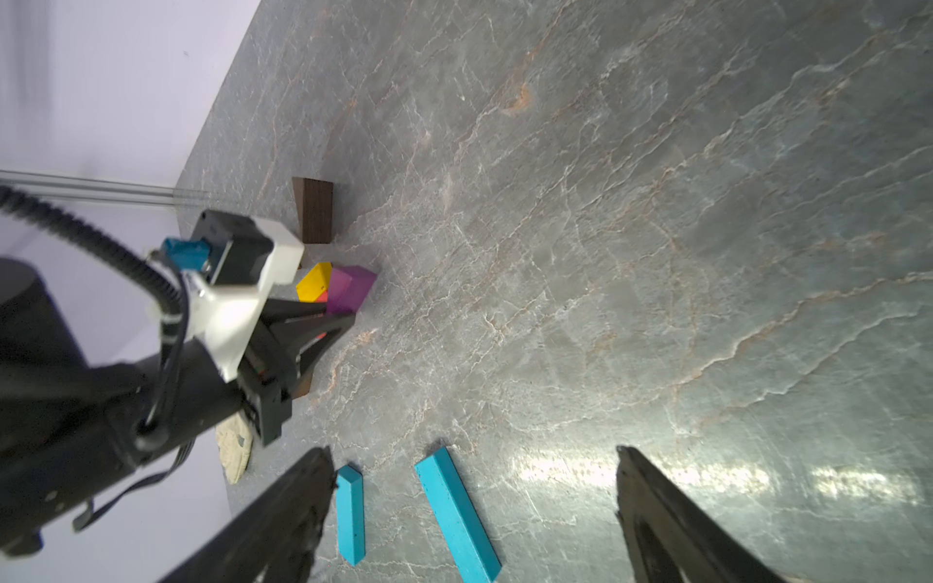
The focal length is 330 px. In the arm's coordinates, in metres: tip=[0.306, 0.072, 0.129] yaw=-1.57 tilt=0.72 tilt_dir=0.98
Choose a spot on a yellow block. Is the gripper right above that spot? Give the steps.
Yellow block: pixel (312, 286)
Going straight down, the gripper lands at: (591, 363)
Offset right in the image ≈ -0.283 m
Offset up in the image ≈ 0.027 m
Image right, in the arm's axes = (cos(yaw), sin(yaw)) = (cos(-1.57), sin(-1.57)) = (0.001, -1.000)
Image up, in the arm's axes = (-sin(yaw), cos(yaw)) = (1.000, 0.001)
Move = offset right × image right + offset up × image up = -0.283 × (0.001, -1.000) + 0.027 × (1.000, 0.001) = (0.027, 0.283) m
New position = tip + move = (0.306, 0.072) + (0.027, 0.283) = (0.333, 0.355) m
Length of the move = √(0.027² + 0.283²) = 0.284 m
Lined up (within 0.02 m)? 0.284 ≥ 0.02, so no
